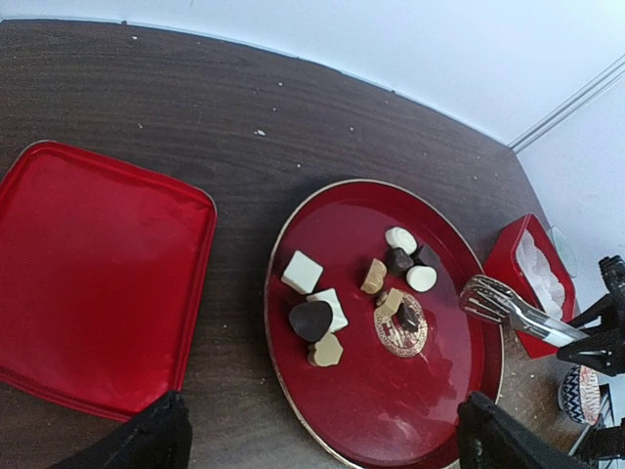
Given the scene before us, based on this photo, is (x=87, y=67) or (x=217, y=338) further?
(x=87, y=67)

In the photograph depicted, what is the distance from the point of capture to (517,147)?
801 mm

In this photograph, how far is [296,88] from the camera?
0.401 meters

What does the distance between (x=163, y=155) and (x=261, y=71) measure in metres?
0.198

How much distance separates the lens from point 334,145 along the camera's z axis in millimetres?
386

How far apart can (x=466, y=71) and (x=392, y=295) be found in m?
0.521

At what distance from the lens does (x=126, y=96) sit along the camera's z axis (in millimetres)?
270

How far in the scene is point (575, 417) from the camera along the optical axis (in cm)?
37.0

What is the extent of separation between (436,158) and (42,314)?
0.541m

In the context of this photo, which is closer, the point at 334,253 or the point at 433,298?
the point at 334,253

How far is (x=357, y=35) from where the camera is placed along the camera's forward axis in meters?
0.454

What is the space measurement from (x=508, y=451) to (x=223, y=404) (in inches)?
7.73

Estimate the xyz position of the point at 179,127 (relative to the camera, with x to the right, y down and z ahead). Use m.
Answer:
(-0.138, -0.114, 0.286)

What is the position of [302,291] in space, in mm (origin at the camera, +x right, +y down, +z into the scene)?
(-15, 37, 259)

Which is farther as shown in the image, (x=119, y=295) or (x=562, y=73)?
(x=562, y=73)

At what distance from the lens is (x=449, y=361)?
0.326m

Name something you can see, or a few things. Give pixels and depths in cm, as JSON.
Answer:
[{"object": "red lid", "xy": [99, 275], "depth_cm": 19.8}]

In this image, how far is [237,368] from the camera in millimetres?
224
